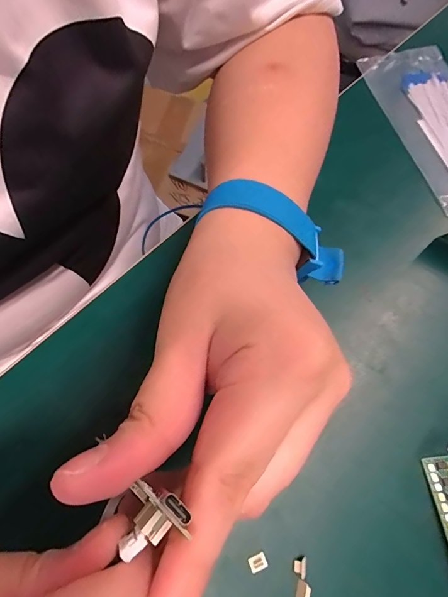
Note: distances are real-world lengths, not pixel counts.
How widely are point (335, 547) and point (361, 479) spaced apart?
0.04 metres

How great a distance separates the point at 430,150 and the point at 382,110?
5.2 cm

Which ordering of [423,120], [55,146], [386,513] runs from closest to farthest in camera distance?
1. [55,146]
2. [386,513]
3. [423,120]

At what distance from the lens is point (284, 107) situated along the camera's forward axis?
0.22 metres

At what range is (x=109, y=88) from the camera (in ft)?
0.55

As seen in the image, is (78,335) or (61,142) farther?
(78,335)

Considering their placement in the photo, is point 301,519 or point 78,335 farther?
point 78,335

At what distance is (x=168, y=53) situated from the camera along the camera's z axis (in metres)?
0.23

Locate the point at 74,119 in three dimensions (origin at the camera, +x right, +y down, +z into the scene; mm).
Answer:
(-68, -82, 161)

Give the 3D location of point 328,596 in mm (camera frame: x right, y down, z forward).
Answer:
(49, 139, 164)

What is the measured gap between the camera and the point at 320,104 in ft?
0.74

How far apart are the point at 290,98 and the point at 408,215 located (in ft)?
0.42

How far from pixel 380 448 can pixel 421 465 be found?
0.074 ft

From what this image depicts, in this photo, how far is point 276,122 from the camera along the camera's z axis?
223mm

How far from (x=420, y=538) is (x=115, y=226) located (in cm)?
26.4

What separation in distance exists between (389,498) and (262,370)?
0.15 meters

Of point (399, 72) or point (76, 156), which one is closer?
point (76, 156)

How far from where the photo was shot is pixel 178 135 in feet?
2.36

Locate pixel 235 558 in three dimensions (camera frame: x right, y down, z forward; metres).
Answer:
(0.005, 0.124, 0.167)

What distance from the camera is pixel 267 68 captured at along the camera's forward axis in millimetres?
207

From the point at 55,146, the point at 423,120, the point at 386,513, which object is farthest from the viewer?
the point at 423,120

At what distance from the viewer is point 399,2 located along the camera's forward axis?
630 mm

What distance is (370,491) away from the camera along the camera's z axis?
0.605 feet
